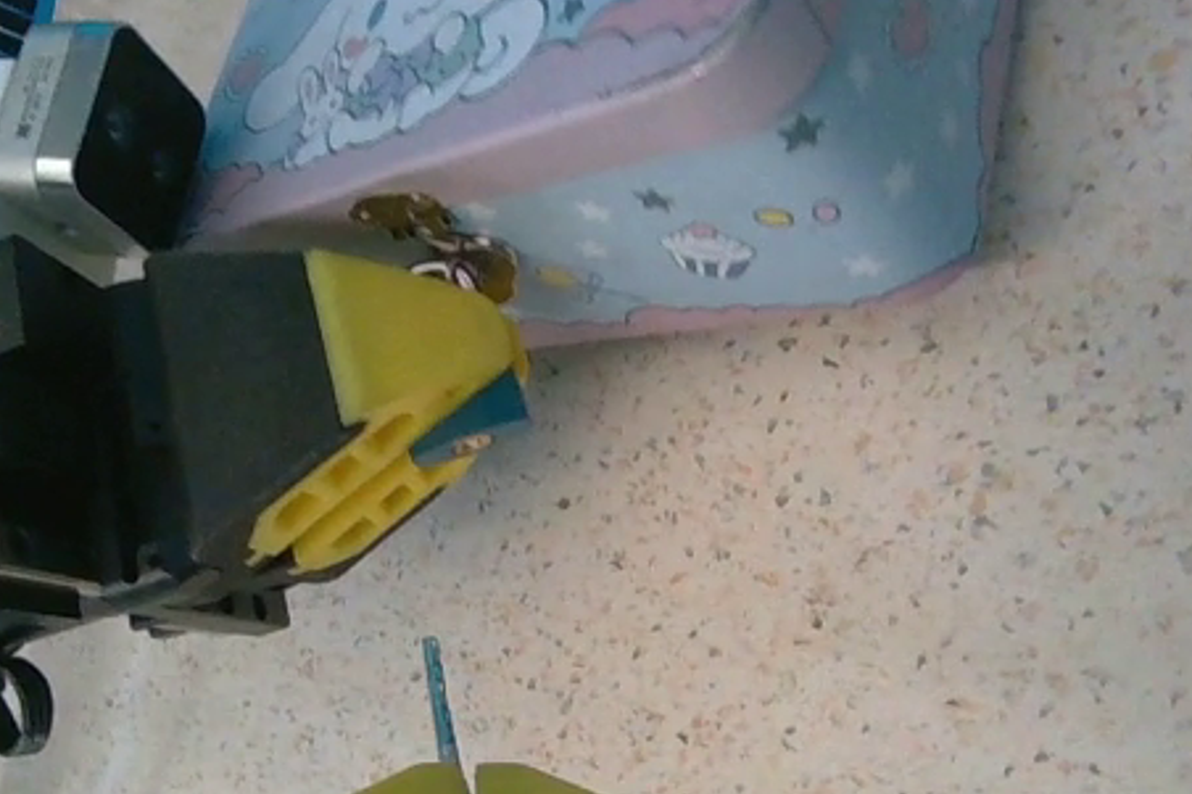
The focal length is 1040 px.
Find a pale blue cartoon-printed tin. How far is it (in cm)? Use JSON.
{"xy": [686, 40], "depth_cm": 14.4}
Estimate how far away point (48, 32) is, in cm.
22.3
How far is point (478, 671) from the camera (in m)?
0.277
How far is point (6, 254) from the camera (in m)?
0.186
